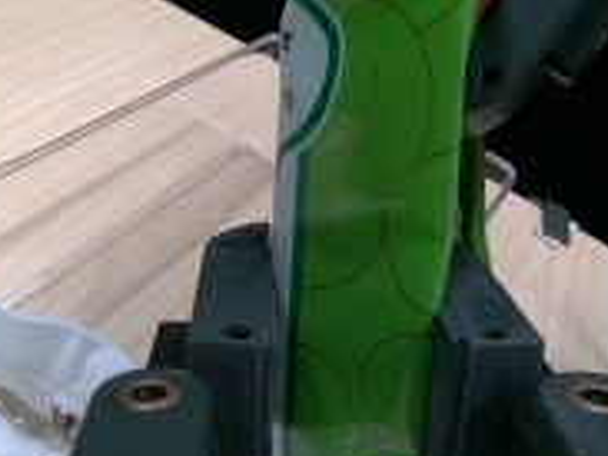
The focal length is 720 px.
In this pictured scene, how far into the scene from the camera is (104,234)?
36.3cm

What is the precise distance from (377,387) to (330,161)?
0.093ft

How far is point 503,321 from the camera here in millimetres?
85

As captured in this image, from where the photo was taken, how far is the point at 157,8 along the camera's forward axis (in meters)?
0.568

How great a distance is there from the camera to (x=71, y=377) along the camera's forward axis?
185 mm

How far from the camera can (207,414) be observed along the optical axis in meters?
0.072

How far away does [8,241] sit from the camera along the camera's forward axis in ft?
1.112

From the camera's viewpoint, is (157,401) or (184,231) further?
(184,231)

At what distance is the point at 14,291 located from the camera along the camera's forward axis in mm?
318

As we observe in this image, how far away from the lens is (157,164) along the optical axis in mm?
422

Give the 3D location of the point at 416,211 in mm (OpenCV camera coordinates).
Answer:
(13, -2, 83)

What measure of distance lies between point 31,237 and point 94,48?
19.4 centimetres

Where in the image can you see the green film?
(377, 141)

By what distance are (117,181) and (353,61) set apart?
13.25 inches

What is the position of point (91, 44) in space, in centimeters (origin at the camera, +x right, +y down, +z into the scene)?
(-14.4, -12.3, 49.6)

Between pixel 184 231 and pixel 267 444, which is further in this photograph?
pixel 184 231

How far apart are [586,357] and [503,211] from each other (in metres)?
0.126
